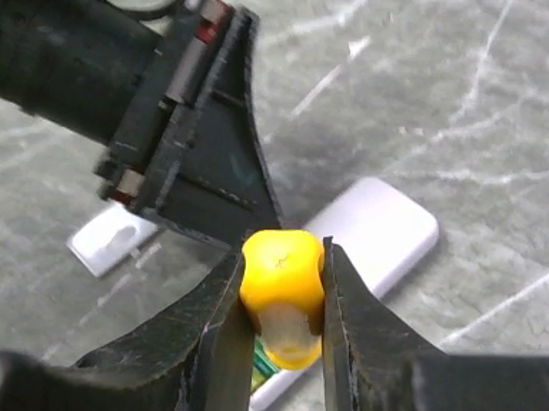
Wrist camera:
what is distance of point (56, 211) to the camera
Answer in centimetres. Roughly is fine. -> 35 centimetres.
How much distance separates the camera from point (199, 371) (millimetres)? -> 83 millimetres.
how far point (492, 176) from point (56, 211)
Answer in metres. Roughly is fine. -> 0.26 metres.
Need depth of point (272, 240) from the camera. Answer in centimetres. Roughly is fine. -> 12 centimetres.
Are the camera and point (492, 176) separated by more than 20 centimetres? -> Yes.
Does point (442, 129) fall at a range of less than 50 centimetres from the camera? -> Yes.
